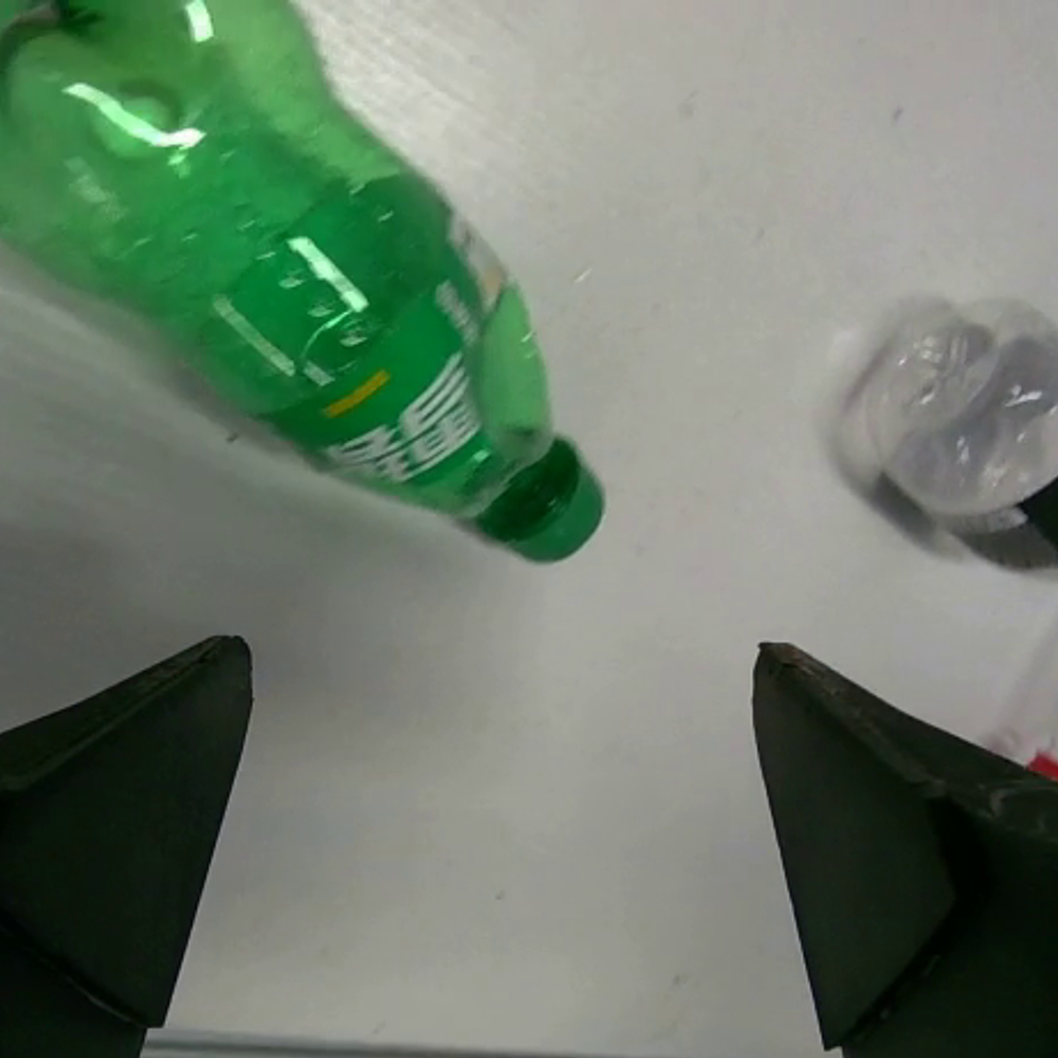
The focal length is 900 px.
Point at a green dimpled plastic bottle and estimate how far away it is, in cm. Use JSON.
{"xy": [166, 150], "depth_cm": 13.5}
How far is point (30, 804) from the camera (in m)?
0.087
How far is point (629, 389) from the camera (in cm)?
25.3
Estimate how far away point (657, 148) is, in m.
0.229
